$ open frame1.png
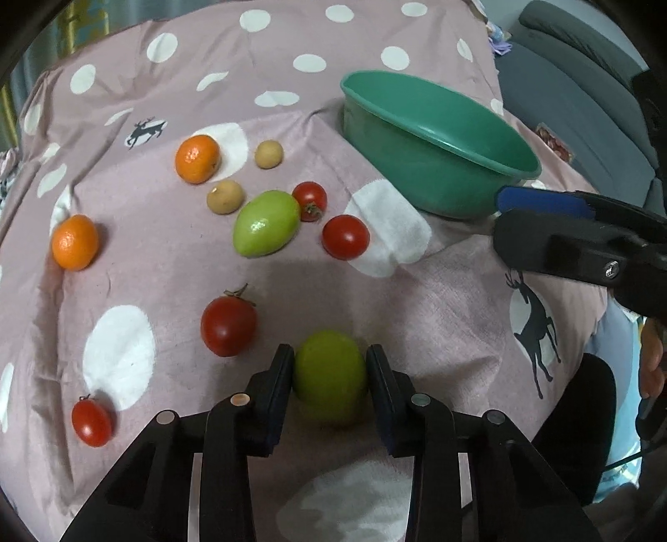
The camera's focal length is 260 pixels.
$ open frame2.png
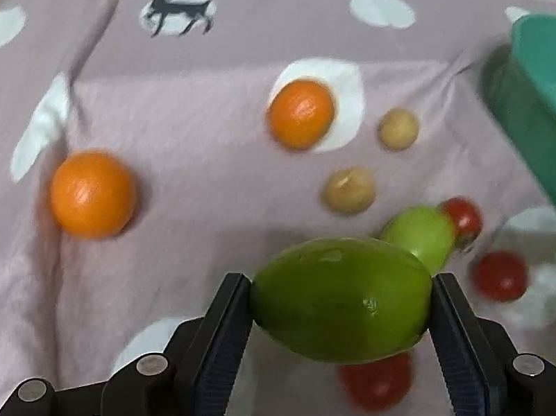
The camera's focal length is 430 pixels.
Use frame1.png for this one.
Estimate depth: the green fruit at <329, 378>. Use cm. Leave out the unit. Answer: 9.8
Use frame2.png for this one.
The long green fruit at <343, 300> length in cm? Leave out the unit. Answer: 4.8
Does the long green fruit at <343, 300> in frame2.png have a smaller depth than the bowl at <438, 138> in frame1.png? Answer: Yes
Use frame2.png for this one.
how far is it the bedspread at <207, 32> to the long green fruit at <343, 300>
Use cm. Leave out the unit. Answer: 29.2
